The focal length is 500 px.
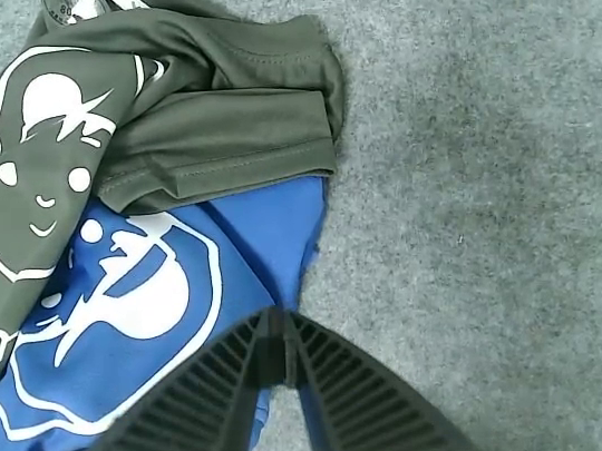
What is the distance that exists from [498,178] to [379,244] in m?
0.07

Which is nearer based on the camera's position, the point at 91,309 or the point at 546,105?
the point at 91,309

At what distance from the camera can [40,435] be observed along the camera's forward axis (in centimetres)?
18.9

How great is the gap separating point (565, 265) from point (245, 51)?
19.6 cm

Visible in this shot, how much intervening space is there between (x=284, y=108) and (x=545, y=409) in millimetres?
201

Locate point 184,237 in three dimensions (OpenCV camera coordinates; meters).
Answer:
(-0.053, 0.006, 0.231)

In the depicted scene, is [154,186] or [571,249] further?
[571,249]

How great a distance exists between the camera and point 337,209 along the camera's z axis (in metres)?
0.27

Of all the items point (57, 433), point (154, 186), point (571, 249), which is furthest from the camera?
point (571, 249)

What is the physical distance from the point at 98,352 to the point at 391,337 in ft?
0.47

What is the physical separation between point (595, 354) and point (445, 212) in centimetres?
10.4

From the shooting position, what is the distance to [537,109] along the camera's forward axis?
10.18 inches

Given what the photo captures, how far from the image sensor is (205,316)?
0.21 metres

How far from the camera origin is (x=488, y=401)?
0.26m

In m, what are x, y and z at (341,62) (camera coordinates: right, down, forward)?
(0.022, -0.087, 0.271)

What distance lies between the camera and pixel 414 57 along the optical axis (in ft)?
0.88

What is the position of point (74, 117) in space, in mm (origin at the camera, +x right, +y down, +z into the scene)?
(-106, -50, 240)

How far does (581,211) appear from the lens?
0.26 m

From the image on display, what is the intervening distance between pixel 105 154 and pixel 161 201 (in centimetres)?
3.3

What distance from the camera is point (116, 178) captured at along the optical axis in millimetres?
234

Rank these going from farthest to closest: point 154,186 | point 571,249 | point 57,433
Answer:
point 571,249, point 154,186, point 57,433

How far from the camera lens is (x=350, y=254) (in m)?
0.27

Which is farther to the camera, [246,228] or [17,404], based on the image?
[246,228]
